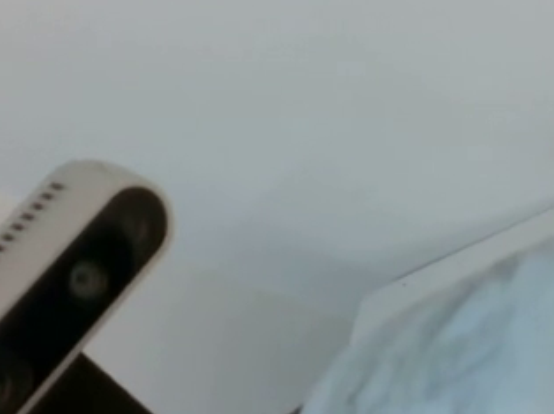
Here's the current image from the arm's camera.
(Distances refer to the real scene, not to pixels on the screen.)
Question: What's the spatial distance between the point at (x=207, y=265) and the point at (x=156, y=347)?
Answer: Around 14.3 centimeters, point to point.

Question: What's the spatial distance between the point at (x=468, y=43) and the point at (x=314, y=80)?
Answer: Around 16.7 centimeters, point to point.

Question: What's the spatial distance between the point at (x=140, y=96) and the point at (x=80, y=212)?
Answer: Around 79.4 centimeters, point to point.

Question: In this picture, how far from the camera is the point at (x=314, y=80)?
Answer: Roughly 83.2 centimeters from the viewpoint.

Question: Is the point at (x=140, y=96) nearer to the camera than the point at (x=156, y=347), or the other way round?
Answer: Pretty sure it's the point at (x=140, y=96).

